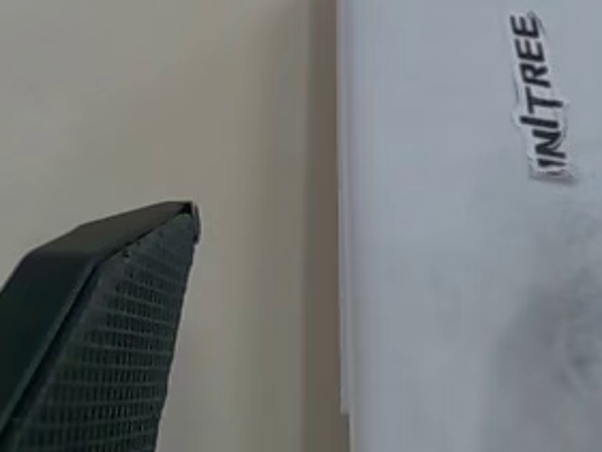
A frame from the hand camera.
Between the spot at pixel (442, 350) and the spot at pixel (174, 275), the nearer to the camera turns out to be the spot at pixel (174, 275).
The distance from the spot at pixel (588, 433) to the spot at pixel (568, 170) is 49mm.
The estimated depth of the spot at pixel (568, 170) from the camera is 146mm.
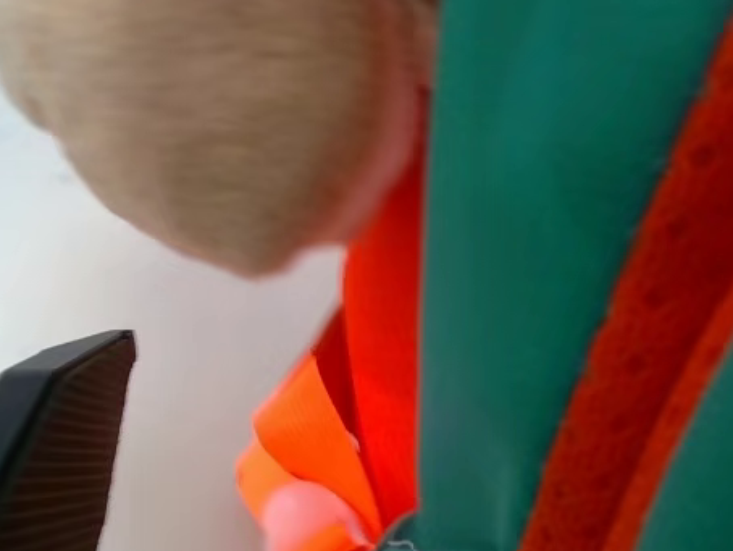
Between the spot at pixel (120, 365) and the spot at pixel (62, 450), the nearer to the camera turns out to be the spot at pixel (62, 450).
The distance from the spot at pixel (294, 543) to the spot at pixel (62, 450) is 100mm.
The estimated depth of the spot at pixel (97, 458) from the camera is 78mm.
